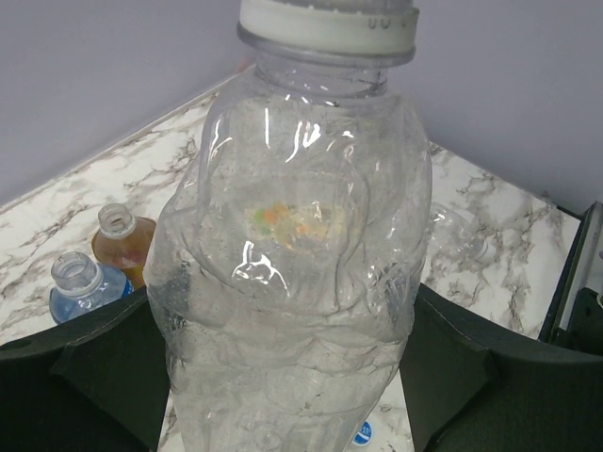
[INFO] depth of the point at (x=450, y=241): 58.6 centimeters.
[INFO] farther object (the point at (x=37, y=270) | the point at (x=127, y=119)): The point at (x=127, y=119).
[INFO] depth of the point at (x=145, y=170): 61.1 centimeters.
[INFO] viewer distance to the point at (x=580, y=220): 65.8 centimeters.
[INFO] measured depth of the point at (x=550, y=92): 59.8 centimeters.
